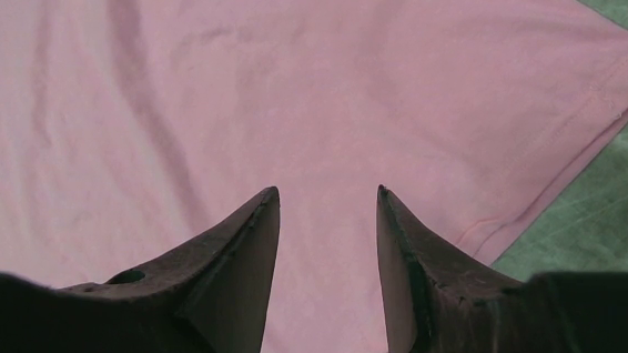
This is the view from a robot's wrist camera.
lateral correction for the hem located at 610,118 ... Right.
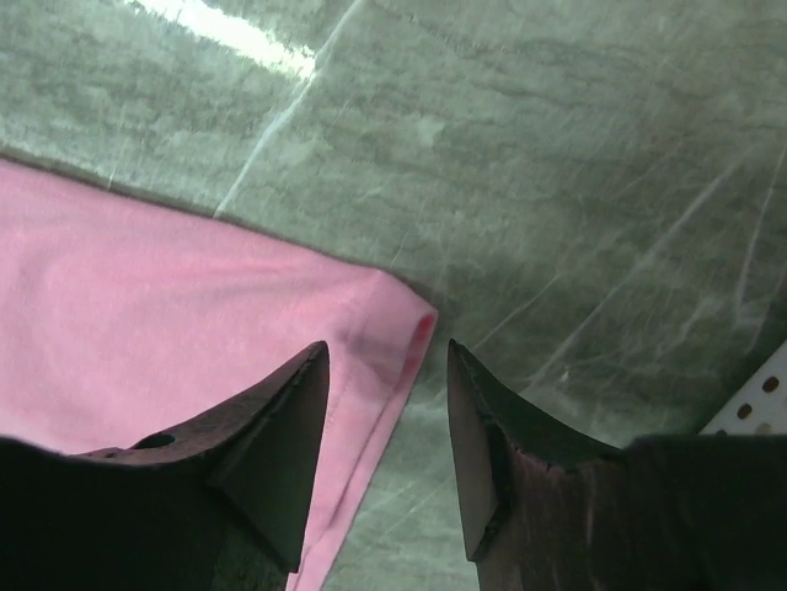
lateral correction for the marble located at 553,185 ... Right.
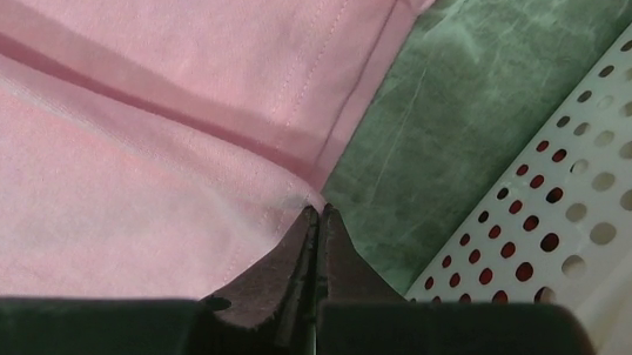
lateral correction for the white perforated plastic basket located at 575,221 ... Right.
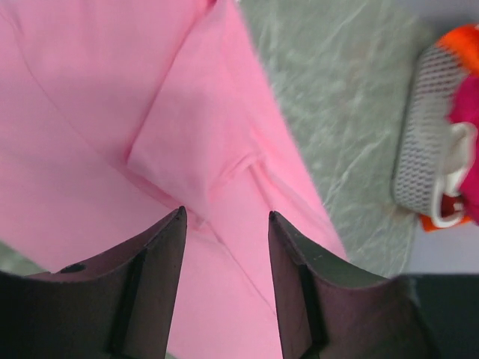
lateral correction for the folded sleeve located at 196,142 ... Left.
